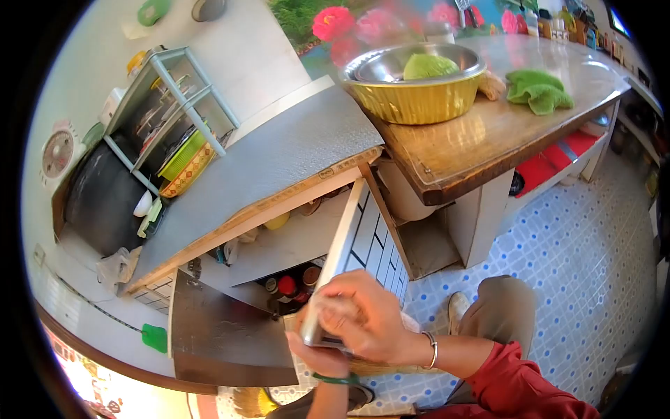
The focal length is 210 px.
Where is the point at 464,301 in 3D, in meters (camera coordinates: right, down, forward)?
(0.448, 0.361, 0.683)

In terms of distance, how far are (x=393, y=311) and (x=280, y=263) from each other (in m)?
0.568

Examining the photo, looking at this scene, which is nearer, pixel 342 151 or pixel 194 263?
pixel 342 151

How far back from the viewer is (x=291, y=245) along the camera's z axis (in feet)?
2.375

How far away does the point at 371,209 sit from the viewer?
420mm

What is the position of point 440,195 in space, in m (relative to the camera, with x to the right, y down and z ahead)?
(0.111, -0.015, 0.242)

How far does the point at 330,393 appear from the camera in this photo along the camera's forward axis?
0.780ft

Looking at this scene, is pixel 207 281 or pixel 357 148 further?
pixel 207 281

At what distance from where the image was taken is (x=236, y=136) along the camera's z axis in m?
0.676

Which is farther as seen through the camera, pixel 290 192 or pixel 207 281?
pixel 207 281

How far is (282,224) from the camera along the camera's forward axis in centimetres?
78.0

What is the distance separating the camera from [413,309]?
78.1 cm

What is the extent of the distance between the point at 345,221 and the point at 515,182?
54.7 cm

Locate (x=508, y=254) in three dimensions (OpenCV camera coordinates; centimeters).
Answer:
(71.6, 20.8, 74.9)

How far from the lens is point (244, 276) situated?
702 millimetres

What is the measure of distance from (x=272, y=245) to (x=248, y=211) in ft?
1.490

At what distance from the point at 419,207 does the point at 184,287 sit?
0.764m

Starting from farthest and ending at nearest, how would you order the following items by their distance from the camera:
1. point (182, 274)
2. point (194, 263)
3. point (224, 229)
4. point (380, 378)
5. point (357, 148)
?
point (380, 378) → point (194, 263) → point (182, 274) → point (224, 229) → point (357, 148)

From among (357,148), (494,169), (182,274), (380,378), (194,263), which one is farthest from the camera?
(380,378)

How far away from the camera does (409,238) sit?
3.320 feet

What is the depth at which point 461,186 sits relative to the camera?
237 millimetres

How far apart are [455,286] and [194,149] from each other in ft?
3.625

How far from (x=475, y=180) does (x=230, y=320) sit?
794 millimetres
